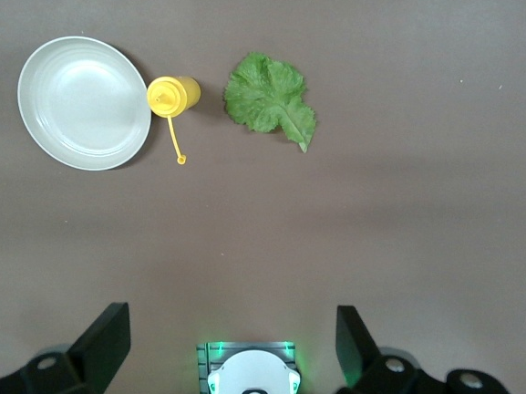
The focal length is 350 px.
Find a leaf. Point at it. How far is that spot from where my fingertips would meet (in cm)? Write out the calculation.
Where the fingertips would meet: at (236, 313), depth ≈ 16.4 cm
Leaf: at (263, 91), depth ≈ 53.8 cm
Ahead = object depth - fingertip depth = 53.8 - 16.4 = 37.4 cm
Right of the fingertips ≈ 1.8 cm
Down from the fingertips ≈ -20.2 cm
Total distance = √(ahead² + right² + down²) = √(37.4² + 1.8² + (-20.2)²) = 42.5 cm
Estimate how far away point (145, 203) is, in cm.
60.2
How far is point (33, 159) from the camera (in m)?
0.57
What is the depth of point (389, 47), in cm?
53.1
